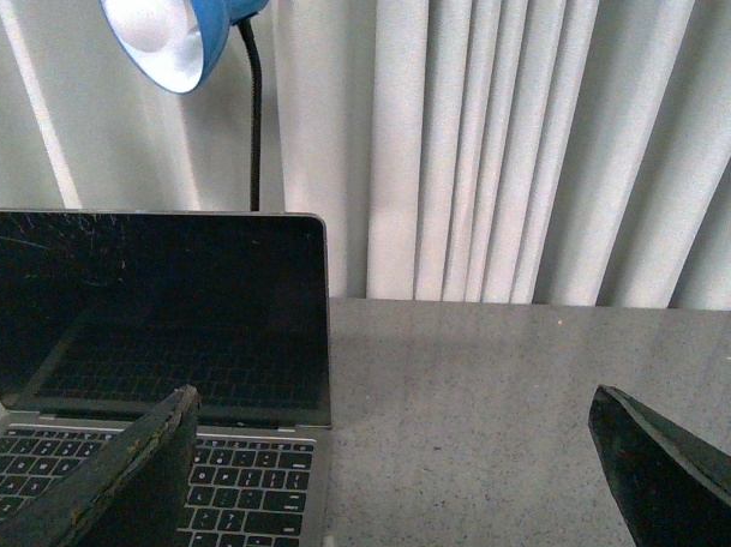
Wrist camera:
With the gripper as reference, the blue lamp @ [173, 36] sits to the left.
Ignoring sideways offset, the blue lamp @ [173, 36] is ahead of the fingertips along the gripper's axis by 334 mm.
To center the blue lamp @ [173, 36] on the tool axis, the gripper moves 142 mm left and 59 mm up.
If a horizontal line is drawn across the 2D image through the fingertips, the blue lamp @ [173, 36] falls above it.
